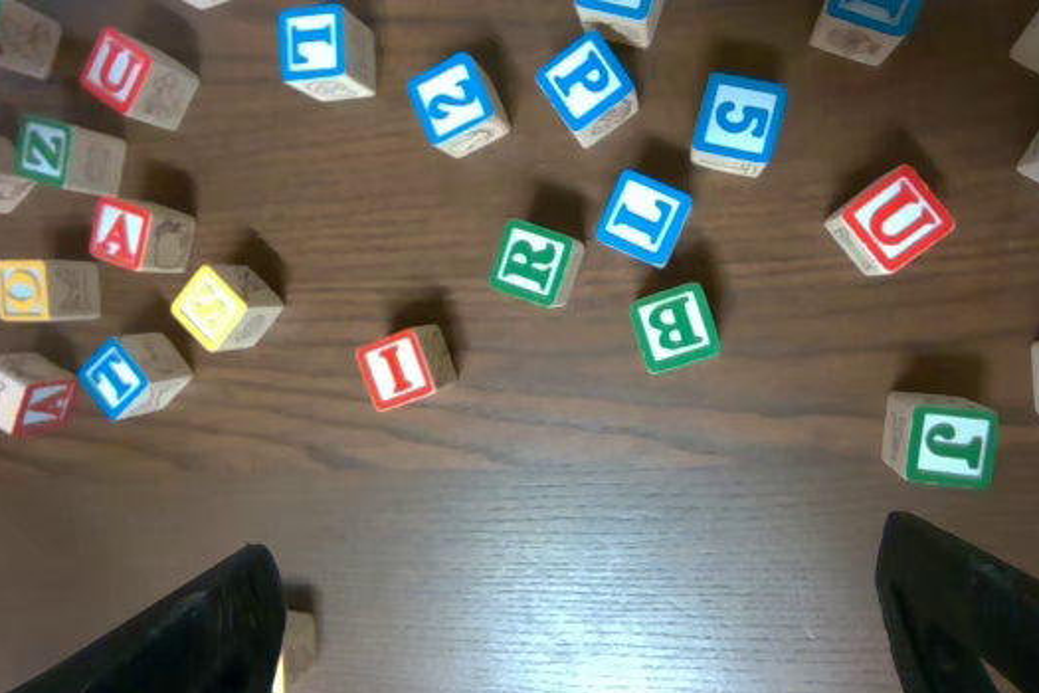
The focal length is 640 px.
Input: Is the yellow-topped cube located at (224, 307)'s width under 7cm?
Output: yes
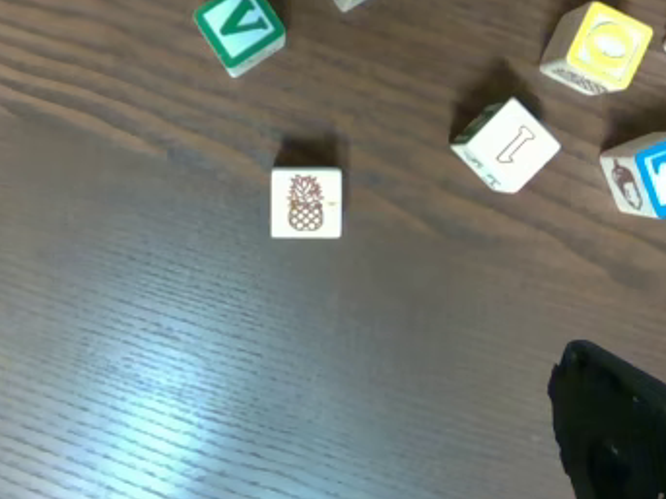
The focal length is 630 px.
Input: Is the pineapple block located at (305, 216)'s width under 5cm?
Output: yes
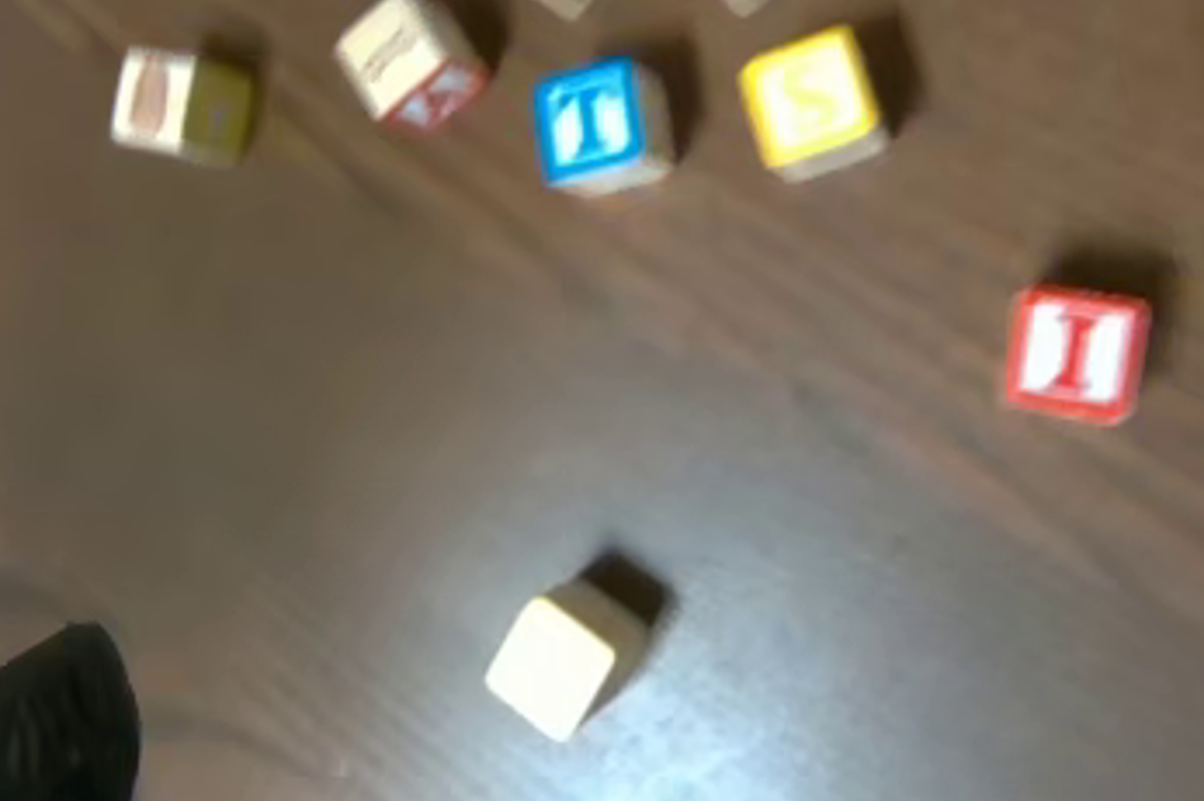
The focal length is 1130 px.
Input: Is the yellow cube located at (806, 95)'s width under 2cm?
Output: no
